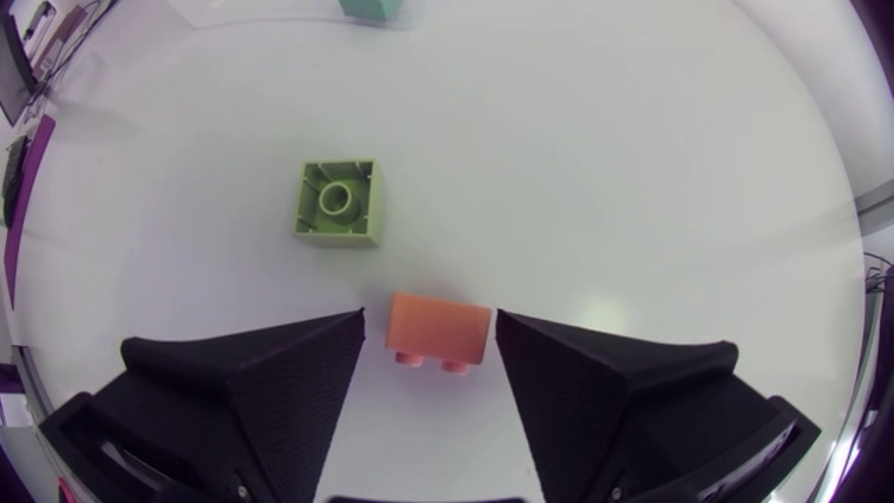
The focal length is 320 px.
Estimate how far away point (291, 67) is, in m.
0.16
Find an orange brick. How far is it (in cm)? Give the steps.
Location: (439, 333)
Opposite edges: (388, 326), (487, 341)
Size in the image = sqrt((487 - 388)^2 + (341 - 326)^2) = 100 px
Physical size ≈ 3.4 cm
Distance = focal length * physical size / size in the image = 320 * 3.4 / 100 = 10.9 cm
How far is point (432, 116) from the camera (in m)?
0.15
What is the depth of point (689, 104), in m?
0.15
